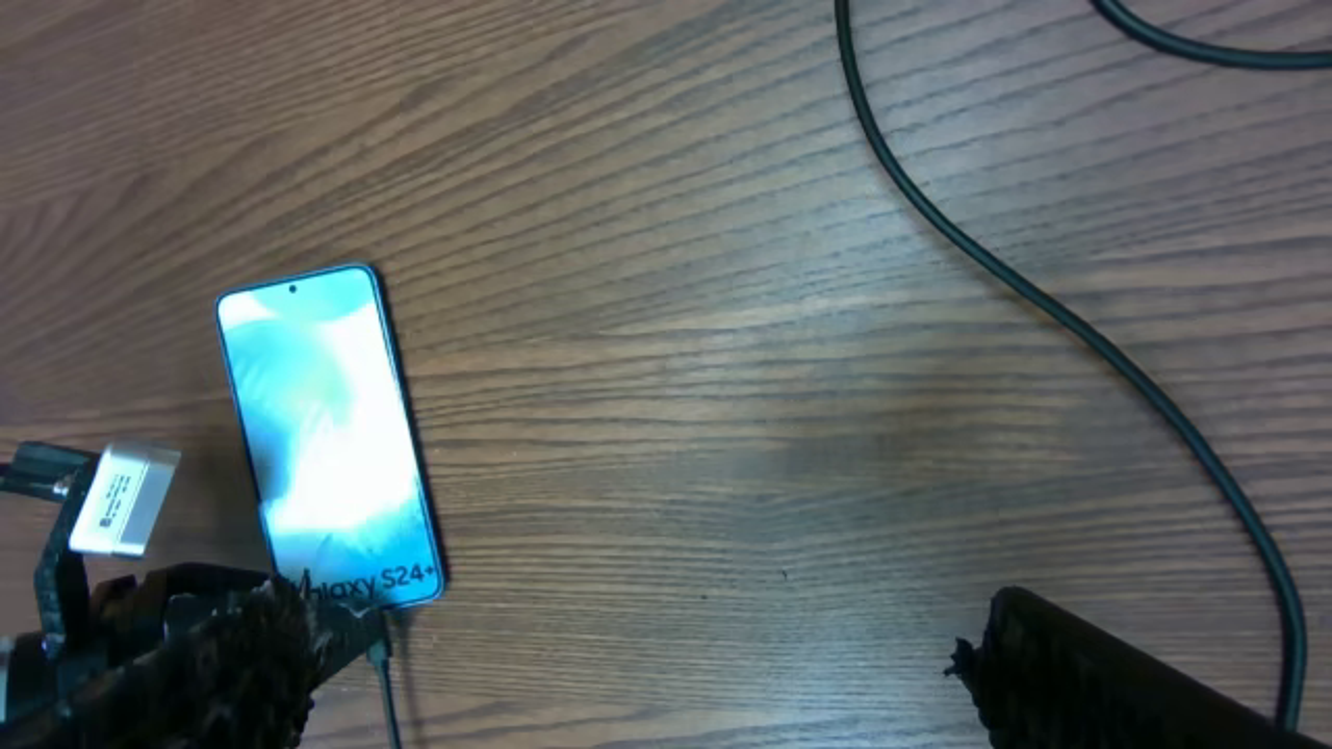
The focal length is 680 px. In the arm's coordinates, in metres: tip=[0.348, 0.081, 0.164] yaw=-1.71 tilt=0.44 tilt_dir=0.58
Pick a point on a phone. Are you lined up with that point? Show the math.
Phone: at (302, 323)
Going straight down, the gripper lands at: (795, 417)
Gap right in the image ~ -0.233 m
Gap up in the image ~ 0.033 m
Image right, in the arm's axes = (cos(yaw), sin(yaw)) = (cos(-1.71), sin(-1.71)) = (-0.139, -0.990)
Image up, in the arm's axes = (-sin(yaw), cos(yaw)) = (0.990, -0.139)
Move = gap right * image right + gap up * image up = -0.233 * (-0.139, -0.990) + 0.033 * (0.990, -0.139) = (0.065, 0.226) m
New position = tip + move = (0.348, 0.081) + (0.065, 0.226) = (0.413, 0.307) m
Length of the move = sqrt(0.065**2 + 0.226**2) = 0.235 m
Lined up (within 0.02 m)? 0.235 >= 0.02, so no
